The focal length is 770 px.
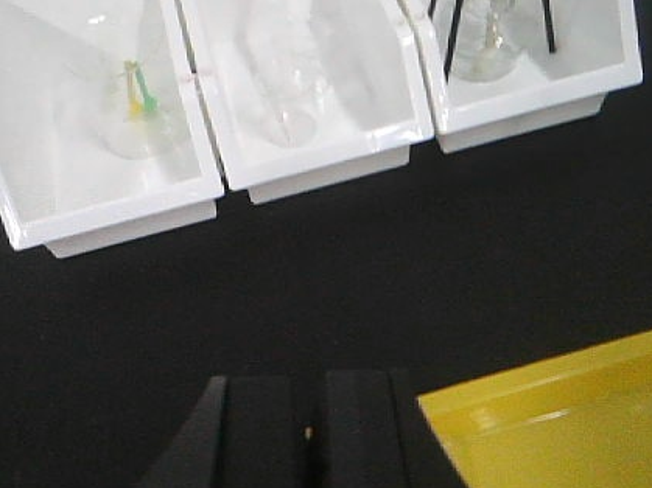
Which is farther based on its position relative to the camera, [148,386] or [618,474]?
[148,386]

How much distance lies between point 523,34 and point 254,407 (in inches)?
23.34

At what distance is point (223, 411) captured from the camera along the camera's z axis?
10.6 cm

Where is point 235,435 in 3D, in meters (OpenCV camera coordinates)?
(-0.012, 0.025, 0.100)

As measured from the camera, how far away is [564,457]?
469 millimetres

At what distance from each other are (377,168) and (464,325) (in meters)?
0.15

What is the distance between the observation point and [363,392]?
0.370 ft

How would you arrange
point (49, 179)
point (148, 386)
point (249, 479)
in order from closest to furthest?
point (249, 479) < point (148, 386) < point (49, 179)

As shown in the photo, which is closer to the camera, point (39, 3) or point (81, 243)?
point (81, 243)

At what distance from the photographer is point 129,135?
64.9 centimetres

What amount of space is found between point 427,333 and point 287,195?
0.528 feet

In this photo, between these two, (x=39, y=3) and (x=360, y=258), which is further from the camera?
(x=39, y=3)

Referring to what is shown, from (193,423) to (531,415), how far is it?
415mm

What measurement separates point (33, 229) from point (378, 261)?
248 millimetres

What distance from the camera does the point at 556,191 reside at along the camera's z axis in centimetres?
58.4

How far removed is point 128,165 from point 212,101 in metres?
0.14

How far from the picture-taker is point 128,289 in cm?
57.6

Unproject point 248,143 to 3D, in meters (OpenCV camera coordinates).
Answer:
(-0.065, -0.084, 0.640)

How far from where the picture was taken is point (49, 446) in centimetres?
51.2

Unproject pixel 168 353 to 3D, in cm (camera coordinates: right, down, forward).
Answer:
(-11.1, 7.8, 54.2)

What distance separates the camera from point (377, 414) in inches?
4.25

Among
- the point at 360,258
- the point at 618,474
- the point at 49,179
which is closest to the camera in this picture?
the point at 618,474

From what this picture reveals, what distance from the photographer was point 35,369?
0.55m
